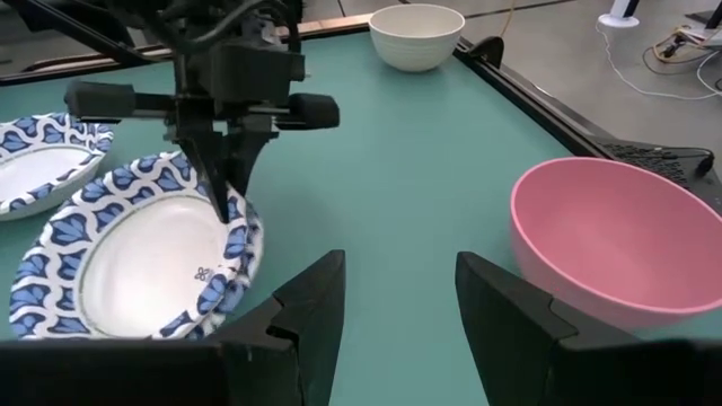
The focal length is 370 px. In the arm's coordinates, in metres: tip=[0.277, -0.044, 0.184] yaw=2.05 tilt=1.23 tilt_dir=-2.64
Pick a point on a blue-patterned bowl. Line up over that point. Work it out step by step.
Blue-patterned bowl: pixel (137, 271)
Spot straight below the gripper: below the image
Error right in the image ≈ -0.215 m
Error up in the image ≈ 0.128 m
Image right, in the arm's axes = (cos(yaw), sin(yaw)) = (cos(2.05), sin(2.05)) = (-0.461, 0.887)
Image up, in the arm's axes = (-sin(yaw), cos(yaw)) = (-0.887, -0.461)
Move = error right × image right + error up × image up = -0.215 × (-0.461, 0.887) + 0.128 × (-0.887, -0.461) = (-0.014, -0.250) m
Target = tip + move = (0.277, -0.044) + (-0.014, -0.250) = (0.263, -0.294) m
Length of the move = √((-0.014)² + (-0.250)²) = 0.250 m
Already lined up (within 0.02 m)? 0.250 ≥ 0.02, so no
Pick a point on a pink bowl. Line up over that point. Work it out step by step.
Pink bowl: pixel (617, 235)
Spot straight below the gripper: below the image
Error right in the image ≈ 0.200 m
Error up in the image ≈ 0.157 m
Image right, in the arm's axes = (cos(yaw), sin(yaw)) = (cos(2.05), sin(2.05)) = (-0.461, 0.887)
Image up, in the arm's axes = (-sin(yaw), cos(yaw)) = (-0.887, -0.461)
Move = error right × image right + error up × image up = 0.200 × (-0.461, 0.887) + 0.157 × (-0.887, -0.461) = (-0.231, 0.105) m
Target = tip + move = (0.277, -0.044) + (-0.231, 0.105) = (0.046, 0.061) m
Length of the move = √((-0.231)² + 0.105²) = 0.254 m
Already lined up (within 0.02 m)? 0.254 ≥ 0.02, so no
